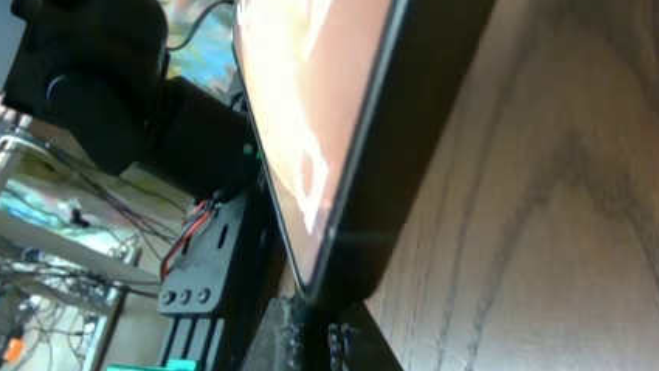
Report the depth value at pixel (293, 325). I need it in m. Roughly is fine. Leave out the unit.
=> 0.08
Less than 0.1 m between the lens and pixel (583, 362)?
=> No
